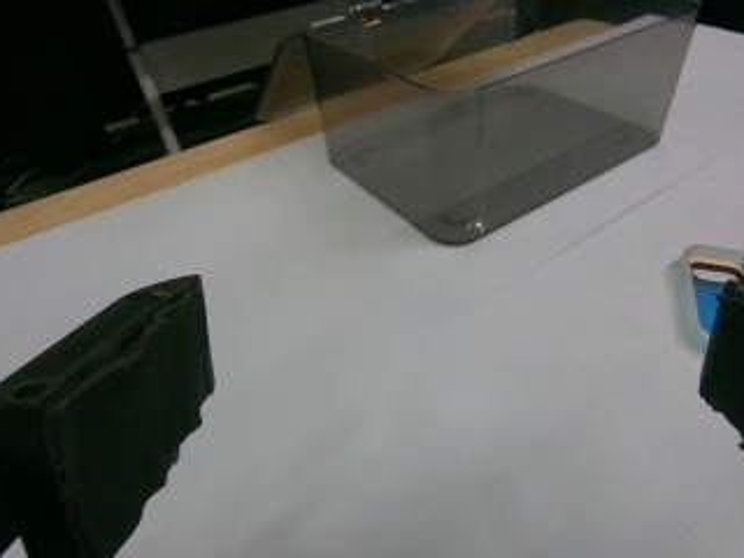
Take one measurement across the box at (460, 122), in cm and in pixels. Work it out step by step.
True span ≈ 25.2 cm
Edges: (324, 122), (663, 122)
Span in pixels = 663 - 324 = 339 px
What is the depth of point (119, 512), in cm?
6.5
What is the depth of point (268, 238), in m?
0.337
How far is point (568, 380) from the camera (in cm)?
24.0
